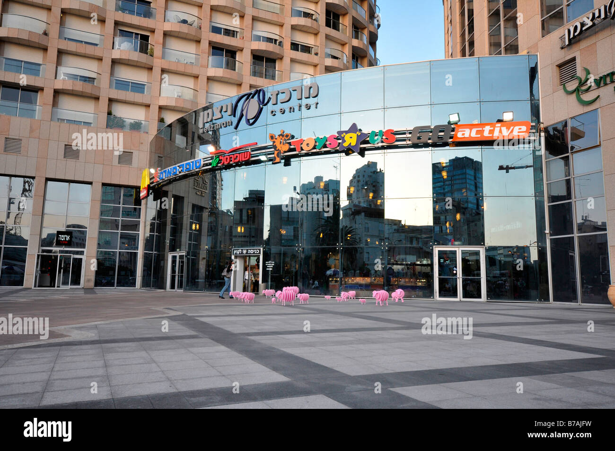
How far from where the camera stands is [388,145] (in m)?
22.4

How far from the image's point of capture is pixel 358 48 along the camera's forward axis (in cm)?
4100

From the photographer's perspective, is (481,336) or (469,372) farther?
(481,336)

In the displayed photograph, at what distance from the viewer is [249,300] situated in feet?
62.7

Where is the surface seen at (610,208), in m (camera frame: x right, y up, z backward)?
(12.59, 0.71, -17.78)

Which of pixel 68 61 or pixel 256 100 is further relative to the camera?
pixel 68 61

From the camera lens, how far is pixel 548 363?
6422mm

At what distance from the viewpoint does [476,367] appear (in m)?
6.12

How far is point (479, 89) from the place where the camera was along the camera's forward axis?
70.2ft

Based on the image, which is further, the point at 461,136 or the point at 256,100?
the point at 256,100

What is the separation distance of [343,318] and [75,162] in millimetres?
25705

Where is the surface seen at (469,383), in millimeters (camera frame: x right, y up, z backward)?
(1963, -1920, -5207)

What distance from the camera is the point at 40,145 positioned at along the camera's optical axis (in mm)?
29422

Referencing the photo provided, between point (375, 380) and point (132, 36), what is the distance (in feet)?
120

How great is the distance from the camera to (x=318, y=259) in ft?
75.2

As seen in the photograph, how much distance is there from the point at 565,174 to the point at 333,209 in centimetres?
1112

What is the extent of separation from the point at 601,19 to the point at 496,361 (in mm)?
18621

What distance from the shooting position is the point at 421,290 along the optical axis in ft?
69.3

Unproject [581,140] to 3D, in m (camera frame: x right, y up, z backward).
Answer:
(12.34, 3.83, -19.28)

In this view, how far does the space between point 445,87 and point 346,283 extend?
1121cm
